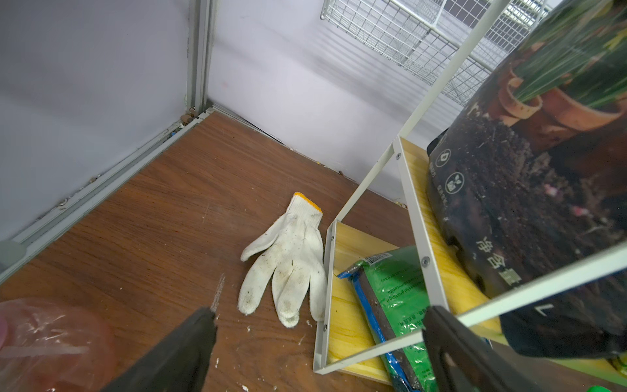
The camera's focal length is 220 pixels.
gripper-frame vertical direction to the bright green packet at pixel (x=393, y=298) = down
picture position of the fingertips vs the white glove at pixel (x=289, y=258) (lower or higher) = lower
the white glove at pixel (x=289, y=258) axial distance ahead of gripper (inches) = 7.2
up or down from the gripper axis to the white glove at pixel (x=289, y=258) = down
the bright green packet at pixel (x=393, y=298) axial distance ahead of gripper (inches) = 4.5
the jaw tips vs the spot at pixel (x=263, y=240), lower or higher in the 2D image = lower
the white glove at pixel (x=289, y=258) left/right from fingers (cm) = left 3.9
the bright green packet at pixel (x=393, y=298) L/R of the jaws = right
